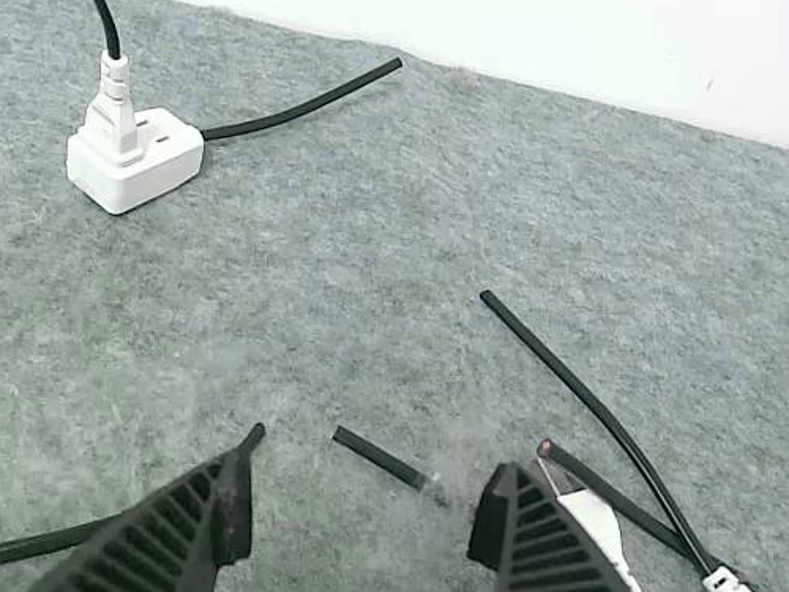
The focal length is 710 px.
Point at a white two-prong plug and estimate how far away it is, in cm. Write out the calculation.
Position in the image: (128, 155)
Endpoints: (78, 184), (152, 109)
Size in pixels = √((152 - 78)² + (184 - 109)²) = 105 px
Real size ≈ 4.0 cm
Distance from the camera = focal length · real size / size in pixels = 710 · 4.0 / 105 = 27.0 cm
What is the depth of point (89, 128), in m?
0.251
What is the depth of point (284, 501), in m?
0.203
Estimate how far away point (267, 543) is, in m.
0.195
